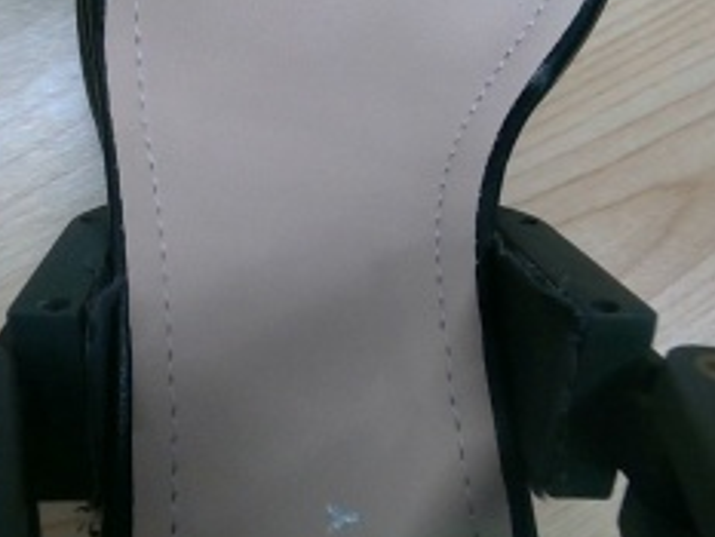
[request] Depth reading at point (237, 391)? Answer in a sentence.
[reply] Along the camera's viewing axis, point (237, 391) is 82 millimeters out.
[request] At what distance from the camera does point (265, 268) appear? Answer in a sentence.
[reply] In camera coordinates, point (265, 268) has a depth of 84 millimeters.
[request] Quick one: depth of point (145, 176)? Answer in a sentence.
[reply] The distance between the lens and point (145, 176) is 84 millimeters.
[request] Estimate how far from the lens point (489, 182) is. Answer in a sentence.
[reply] In camera coordinates, point (489, 182) has a depth of 94 millimeters.
[request] How far into the scene is point (342, 339), counting from the camera? Answer in a sentence.
[reply] From the viewpoint of this photo, point (342, 339) is 85 millimeters away.
[request] does point (268, 440) sit further than 40 millimeters away from the lens
[reply] yes
[request] How far is it from point (237, 391) over to point (265, 268)? Answer in a sentence.
[reply] Point (265, 268) lies at a distance from point (237, 391) of about 16 millimeters.
